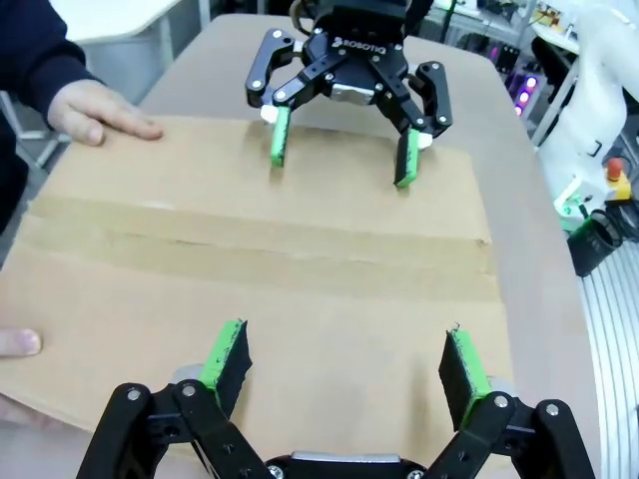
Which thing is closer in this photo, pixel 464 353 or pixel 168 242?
pixel 464 353

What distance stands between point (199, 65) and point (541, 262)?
22.68 inches

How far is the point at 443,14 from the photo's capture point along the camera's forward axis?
1.247 metres

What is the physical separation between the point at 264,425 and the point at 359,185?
0.171 meters

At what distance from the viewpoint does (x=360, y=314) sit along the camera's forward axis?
20.1 centimetres

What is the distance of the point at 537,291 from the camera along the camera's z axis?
342mm

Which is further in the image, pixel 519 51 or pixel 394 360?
pixel 519 51

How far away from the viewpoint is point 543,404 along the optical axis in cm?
8.4

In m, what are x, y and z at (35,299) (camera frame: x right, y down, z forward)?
(-0.185, 0.036, 0.183)

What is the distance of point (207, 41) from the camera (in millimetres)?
576

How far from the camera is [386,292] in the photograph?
21.0cm

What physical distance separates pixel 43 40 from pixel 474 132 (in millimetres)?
566

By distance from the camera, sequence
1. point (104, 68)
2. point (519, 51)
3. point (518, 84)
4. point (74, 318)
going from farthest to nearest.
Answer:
point (518, 84), point (519, 51), point (104, 68), point (74, 318)

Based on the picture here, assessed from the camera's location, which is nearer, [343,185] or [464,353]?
[464,353]

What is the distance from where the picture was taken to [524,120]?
6.174 feet

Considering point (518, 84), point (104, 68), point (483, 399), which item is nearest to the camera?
point (483, 399)

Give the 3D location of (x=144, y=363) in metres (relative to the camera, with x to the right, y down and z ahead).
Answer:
(-0.095, 0.065, 0.174)

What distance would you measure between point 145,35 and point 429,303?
104.2cm

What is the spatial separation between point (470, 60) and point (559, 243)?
0.448m

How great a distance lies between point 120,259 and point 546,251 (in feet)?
1.411

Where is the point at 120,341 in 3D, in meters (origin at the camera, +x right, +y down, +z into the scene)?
(-0.112, 0.055, 0.179)

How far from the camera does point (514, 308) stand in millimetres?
329

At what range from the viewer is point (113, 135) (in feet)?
0.880
